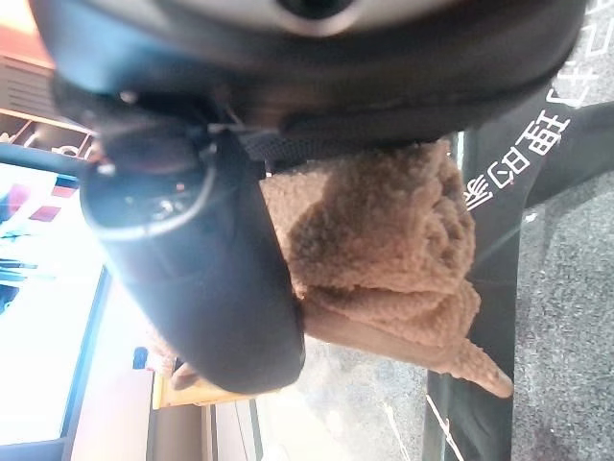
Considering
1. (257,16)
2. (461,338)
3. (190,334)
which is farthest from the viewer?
(461,338)

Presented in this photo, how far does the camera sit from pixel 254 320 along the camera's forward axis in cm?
7.6

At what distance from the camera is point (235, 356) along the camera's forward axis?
80 mm

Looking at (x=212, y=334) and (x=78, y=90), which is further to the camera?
(x=212, y=334)

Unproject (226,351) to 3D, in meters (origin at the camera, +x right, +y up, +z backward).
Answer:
(-0.021, -0.030, -0.077)

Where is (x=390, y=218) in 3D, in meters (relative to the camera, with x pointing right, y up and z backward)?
(0.022, 0.006, -0.076)

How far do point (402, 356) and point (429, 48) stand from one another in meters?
0.088

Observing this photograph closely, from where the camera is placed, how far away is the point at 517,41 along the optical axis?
0.045m

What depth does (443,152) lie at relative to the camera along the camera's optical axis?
7.2 centimetres

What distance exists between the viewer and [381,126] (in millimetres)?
62

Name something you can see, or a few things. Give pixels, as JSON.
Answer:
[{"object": "cloth", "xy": [384, 250]}]

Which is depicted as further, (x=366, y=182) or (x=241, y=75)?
(x=366, y=182)

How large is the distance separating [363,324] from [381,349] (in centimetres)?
1.3

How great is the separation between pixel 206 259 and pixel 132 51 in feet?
0.121

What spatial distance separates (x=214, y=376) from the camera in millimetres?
82

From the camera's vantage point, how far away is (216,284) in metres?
0.064

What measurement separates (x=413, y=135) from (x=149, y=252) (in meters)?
0.061

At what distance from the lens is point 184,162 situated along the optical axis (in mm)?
54
